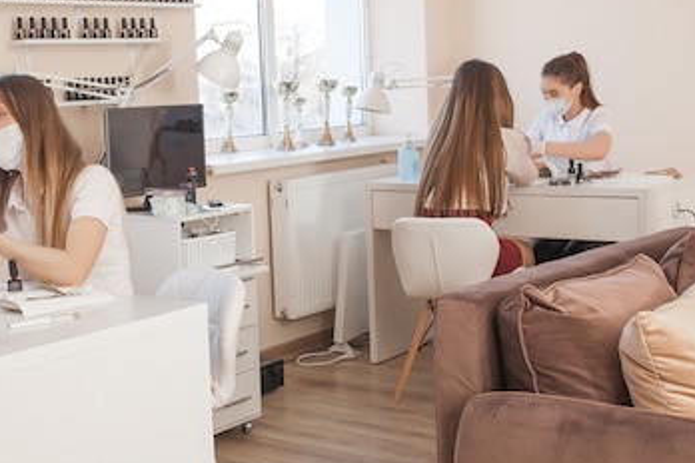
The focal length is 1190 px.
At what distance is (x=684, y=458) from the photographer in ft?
7.36

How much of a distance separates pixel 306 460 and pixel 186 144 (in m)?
1.24

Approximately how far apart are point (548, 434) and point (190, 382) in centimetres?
71

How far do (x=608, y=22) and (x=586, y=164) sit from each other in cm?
112

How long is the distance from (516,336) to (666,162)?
3416mm

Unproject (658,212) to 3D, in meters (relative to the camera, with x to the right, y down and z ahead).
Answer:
(1.10, -0.07, 4.35)

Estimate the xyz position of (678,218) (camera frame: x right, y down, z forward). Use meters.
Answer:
(1.22, -0.05, 4.55)

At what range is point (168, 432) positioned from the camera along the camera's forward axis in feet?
7.55

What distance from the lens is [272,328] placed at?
16.8ft

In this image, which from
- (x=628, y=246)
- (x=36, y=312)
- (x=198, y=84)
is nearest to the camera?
(x=36, y=312)

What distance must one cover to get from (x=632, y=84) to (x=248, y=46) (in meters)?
1.81

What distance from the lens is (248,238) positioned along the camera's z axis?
4255 millimetres

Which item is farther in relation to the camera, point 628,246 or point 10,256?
point 628,246

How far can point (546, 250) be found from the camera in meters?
4.80

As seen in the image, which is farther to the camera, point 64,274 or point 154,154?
point 154,154

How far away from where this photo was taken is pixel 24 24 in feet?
12.9

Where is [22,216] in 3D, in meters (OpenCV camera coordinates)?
(-0.81, -0.04, 2.92)

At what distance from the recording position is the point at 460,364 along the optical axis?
257cm

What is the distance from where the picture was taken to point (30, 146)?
2.81 m

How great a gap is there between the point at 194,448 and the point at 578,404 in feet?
2.51

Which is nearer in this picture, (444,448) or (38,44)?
(444,448)

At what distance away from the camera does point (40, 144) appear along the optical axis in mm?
2821

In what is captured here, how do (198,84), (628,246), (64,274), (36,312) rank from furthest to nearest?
(198,84)
(628,246)
(64,274)
(36,312)
